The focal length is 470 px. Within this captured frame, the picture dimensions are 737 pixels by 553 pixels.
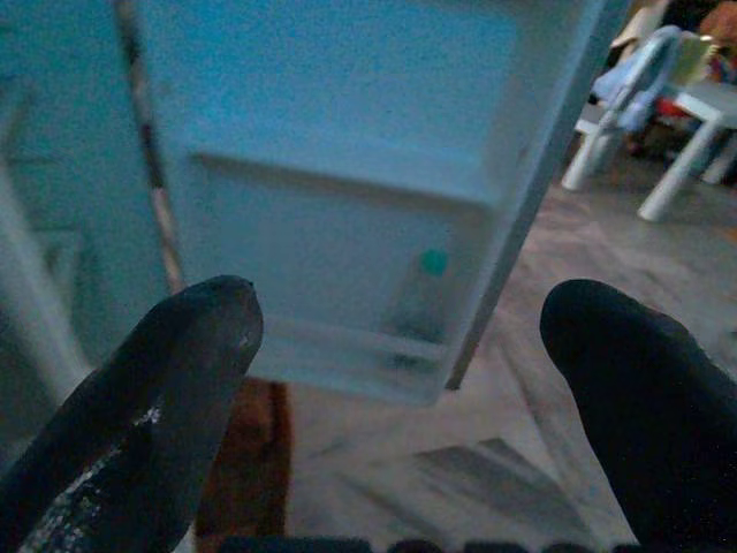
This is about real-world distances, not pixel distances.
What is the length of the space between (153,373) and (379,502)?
0.897 meters

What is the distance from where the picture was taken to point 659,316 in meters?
0.082

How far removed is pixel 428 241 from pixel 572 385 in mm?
426

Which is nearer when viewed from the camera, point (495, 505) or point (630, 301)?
point (630, 301)

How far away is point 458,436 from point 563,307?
95.1 cm

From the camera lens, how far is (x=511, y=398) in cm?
106.8

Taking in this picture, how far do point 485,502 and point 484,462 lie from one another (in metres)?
0.078

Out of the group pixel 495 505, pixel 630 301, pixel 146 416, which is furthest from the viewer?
pixel 495 505

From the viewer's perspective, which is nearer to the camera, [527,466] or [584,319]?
[584,319]

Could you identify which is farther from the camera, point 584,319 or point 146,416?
point 584,319

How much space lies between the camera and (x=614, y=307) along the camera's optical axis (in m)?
0.087

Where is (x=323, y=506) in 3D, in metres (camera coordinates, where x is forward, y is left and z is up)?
(0.846, 0.090, -0.414)

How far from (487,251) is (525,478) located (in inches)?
26.02

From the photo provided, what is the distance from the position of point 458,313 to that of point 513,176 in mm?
173

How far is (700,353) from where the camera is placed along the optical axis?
73 mm

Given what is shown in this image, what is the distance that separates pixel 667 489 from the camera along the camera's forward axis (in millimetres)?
68

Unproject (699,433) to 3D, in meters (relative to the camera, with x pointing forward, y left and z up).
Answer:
(0.064, -0.045, -0.021)

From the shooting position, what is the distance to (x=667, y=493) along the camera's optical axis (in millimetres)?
67

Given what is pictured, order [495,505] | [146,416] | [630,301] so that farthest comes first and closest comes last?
[495,505] → [630,301] → [146,416]

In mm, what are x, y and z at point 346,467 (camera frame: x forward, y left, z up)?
(900, 51, -365)

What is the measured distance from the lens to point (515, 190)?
43.4cm

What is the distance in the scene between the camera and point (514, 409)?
1.045m

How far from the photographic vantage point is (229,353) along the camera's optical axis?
0.087 meters
